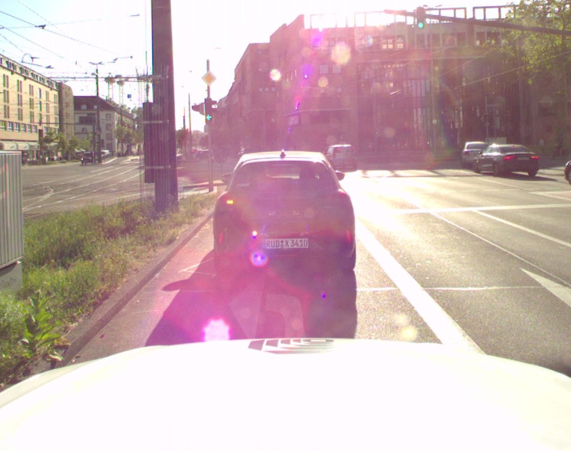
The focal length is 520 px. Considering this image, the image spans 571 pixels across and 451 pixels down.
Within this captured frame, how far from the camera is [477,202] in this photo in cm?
1289

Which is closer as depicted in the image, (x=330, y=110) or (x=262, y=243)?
(x=262, y=243)

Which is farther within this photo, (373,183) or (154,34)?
(373,183)

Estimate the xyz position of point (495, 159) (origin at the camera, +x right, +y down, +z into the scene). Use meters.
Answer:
(9.40, -2.99, 23.34)

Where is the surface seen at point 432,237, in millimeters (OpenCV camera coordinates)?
(2381, 154, 8618)

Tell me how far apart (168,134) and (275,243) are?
5343 mm

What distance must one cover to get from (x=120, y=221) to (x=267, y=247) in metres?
5.18

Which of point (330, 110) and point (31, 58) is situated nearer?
point (31, 58)

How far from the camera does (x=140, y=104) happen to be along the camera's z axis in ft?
34.2

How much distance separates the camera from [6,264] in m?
5.05

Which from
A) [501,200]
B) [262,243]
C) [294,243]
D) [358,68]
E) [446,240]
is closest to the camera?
[262,243]

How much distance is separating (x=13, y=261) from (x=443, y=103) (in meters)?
70.2

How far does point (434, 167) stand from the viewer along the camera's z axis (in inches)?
1197

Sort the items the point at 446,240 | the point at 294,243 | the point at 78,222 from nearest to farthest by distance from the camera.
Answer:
the point at 294,243
the point at 446,240
the point at 78,222

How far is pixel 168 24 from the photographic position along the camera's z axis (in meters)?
10.5

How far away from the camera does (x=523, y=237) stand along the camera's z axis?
8.41m

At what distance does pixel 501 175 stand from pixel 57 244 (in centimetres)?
2044

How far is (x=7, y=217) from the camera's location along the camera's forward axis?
503 cm

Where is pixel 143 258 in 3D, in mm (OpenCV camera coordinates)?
(-1842, 391, 6933)

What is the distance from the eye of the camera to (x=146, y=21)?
10.2 meters

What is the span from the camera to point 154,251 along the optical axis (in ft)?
23.9

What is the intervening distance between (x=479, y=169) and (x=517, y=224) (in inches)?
676

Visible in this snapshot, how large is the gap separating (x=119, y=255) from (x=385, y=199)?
29.1 feet
